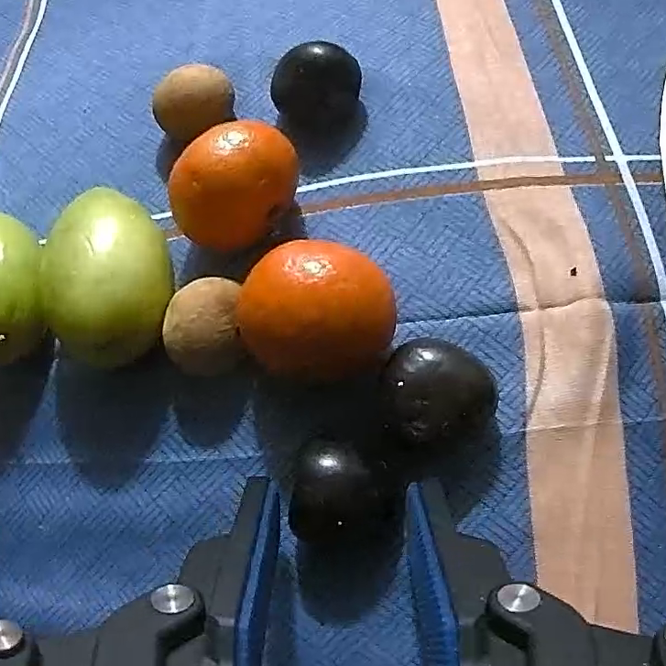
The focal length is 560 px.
Input: The small dark fruit at (x=438, y=391) lands on which side, right or left, if the image is flipped side-to-side?
(a) left
(b) right
Output: (a) left
Input: Turn this picture through a half turn: is the small dark fruit at (x=438, y=391) then on the left or right of it?
(a) left
(b) right
Output: (a) left
